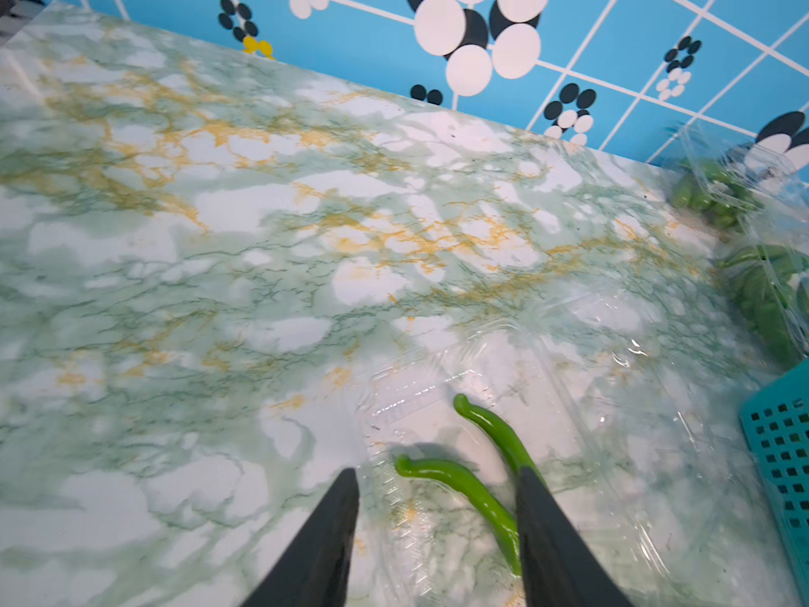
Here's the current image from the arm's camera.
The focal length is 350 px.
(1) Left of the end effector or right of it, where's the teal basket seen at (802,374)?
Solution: right
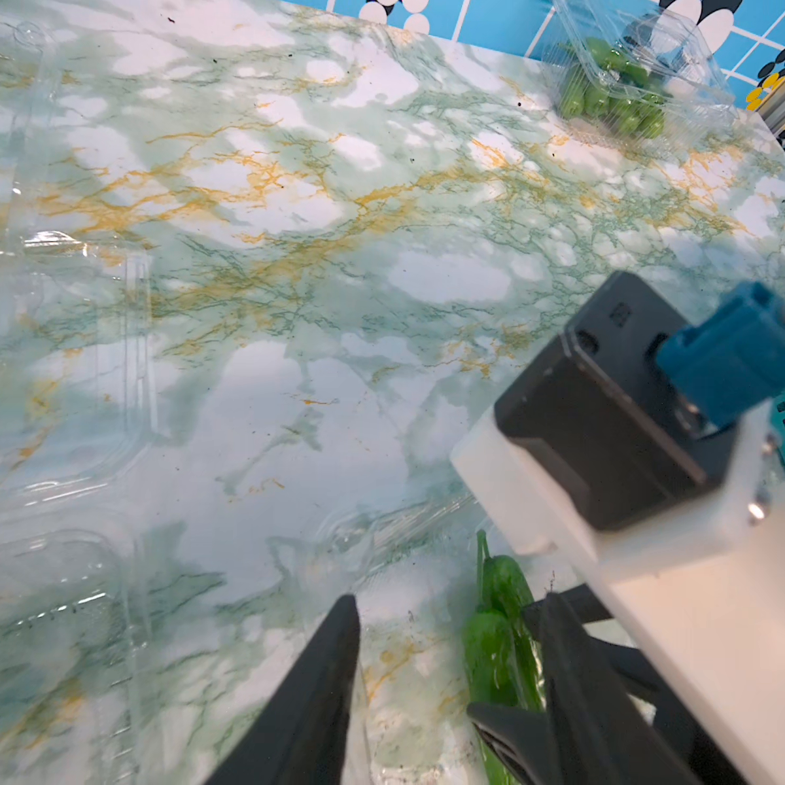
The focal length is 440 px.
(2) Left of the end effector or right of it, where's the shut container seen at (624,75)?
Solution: right
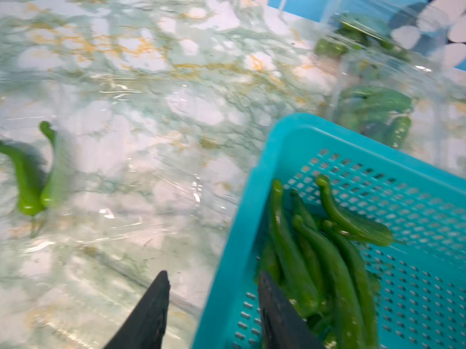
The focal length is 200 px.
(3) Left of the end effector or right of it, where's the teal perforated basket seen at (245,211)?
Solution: right
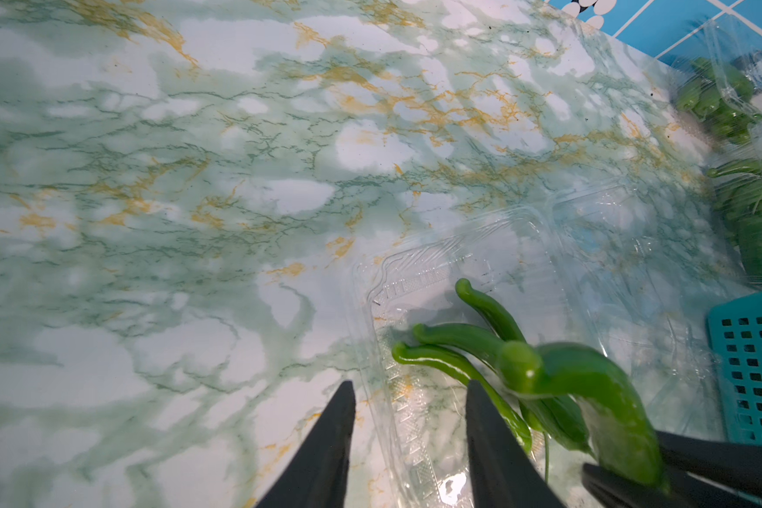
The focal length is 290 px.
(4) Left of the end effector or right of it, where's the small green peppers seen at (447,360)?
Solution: right
